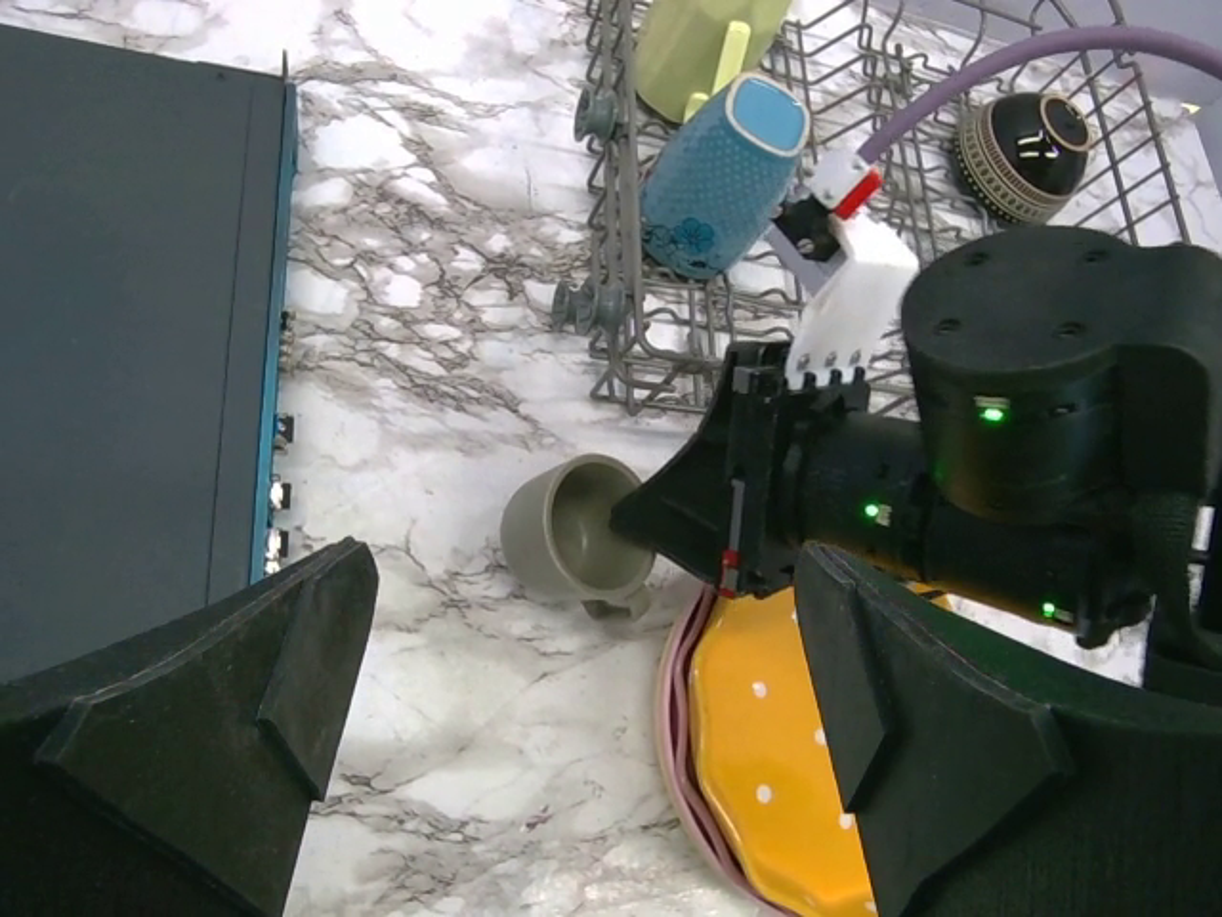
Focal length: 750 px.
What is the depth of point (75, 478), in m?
0.305
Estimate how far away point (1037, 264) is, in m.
0.186
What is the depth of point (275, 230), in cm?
36.6
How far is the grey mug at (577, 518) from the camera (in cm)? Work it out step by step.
Actual size ≈ 6.8 cm
Endpoints: (573, 599), (581, 454)
Size in pixels = √((581 - 573)² + (599 - 454)²) = 145 px
Depth = focal length · actual size / size in pixels = 750 · 6.8 / 145 = 35.2 cm
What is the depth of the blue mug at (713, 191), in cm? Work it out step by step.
Actual size ≈ 12.0 cm
Endpoints: (668, 267), (778, 84)
Size in pixels = √((778 - 668)² + (267 - 84)²) = 214 px
Depth = focal length · actual size / size in pixels = 750 · 12.0 / 214 = 42.1 cm
